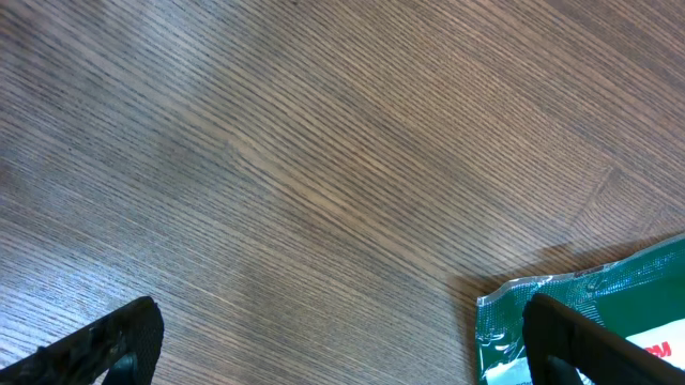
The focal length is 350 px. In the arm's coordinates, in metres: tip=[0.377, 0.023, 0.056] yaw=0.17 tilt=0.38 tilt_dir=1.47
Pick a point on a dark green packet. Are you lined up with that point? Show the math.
Dark green packet: at (626, 293)
Spot straight below the gripper: (325, 250)
Offset right in the picture ≈ 0.151 m
Offset up in the picture ≈ -0.023 m
Picture right, in the arm's axes = (cos(yaw), sin(yaw)) = (cos(0.17), sin(0.17)) = (0.986, 0.169)
Picture up, in the arm's axes = (-sin(yaw), cos(yaw)) = (-0.169, 0.986)
Move = offset right × picture right + offset up × picture up = 0.151 × (0.986, 0.169) + (-0.023) × (-0.169, 0.986) = (0.153, 0.003) m
New position = tip + move = (0.377, 0.023) + (0.153, 0.003) = (0.530, 0.026) m
Length of the move = √(0.153² + 0.003²) = 0.153 m
Lined up (within 0.02 m)? 0.153 ≥ 0.02, so no
